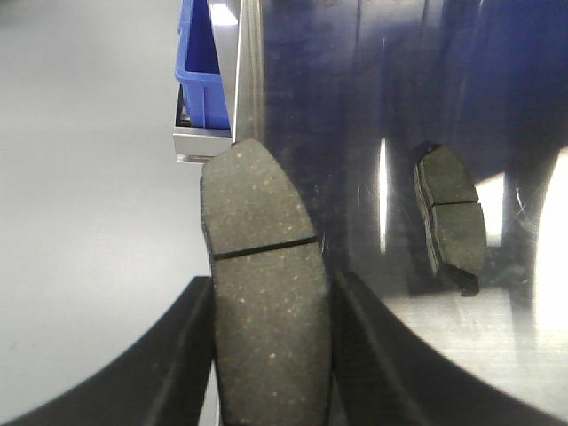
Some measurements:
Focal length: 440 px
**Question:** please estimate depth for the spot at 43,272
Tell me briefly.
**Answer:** 1.131m from the camera.

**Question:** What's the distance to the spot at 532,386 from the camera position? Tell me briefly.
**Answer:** It's about 0.260m away.

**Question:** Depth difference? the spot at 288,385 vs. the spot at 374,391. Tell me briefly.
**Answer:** Estimated 0.022m.

